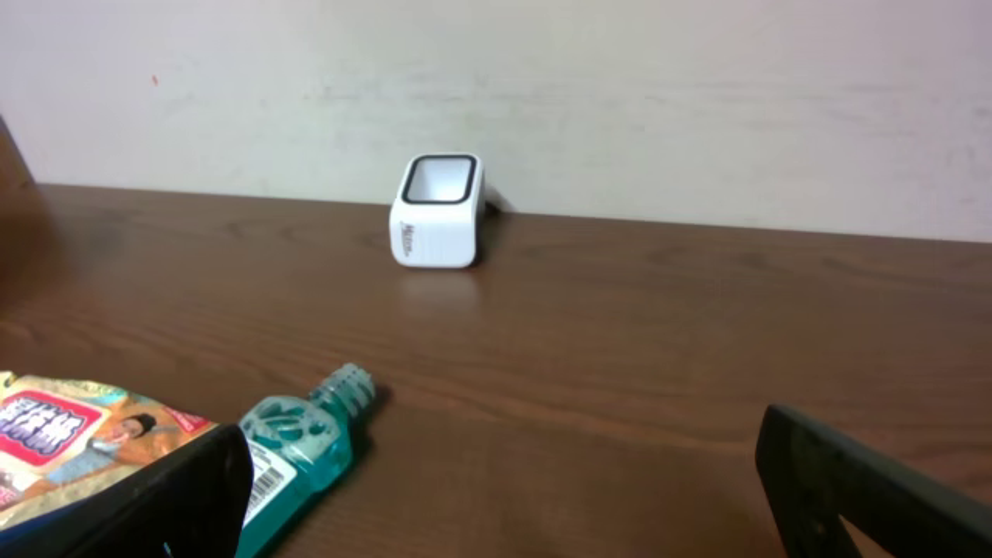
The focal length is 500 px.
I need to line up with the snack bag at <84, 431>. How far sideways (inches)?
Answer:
9.5 left
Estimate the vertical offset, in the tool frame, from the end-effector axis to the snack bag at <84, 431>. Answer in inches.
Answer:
5.3 down
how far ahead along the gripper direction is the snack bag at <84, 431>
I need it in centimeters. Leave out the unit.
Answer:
15.7
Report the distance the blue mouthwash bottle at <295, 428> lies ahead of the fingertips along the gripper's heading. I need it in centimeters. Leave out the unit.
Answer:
14.9
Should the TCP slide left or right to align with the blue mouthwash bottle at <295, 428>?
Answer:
left
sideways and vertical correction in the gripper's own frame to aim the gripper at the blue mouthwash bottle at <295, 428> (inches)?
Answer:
4.4 left, then 4.9 down
